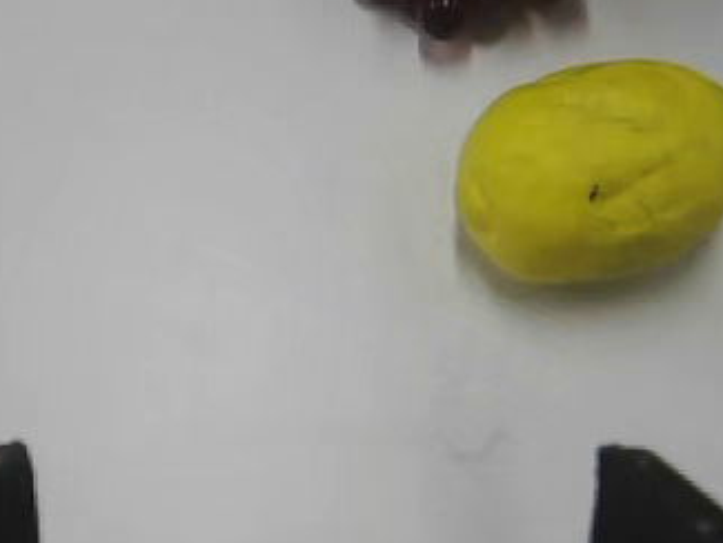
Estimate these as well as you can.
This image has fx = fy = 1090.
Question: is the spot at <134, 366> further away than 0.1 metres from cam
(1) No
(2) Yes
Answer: (2)

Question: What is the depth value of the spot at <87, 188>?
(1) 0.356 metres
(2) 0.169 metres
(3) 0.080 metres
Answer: (1)

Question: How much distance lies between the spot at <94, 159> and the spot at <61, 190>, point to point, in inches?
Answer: 0.6 inches

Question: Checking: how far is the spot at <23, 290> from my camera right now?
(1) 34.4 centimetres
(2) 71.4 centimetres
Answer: (1)

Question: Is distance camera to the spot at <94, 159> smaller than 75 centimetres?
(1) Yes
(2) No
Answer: (1)

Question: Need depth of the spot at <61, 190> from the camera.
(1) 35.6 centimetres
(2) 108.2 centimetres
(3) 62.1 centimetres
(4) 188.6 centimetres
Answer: (1)

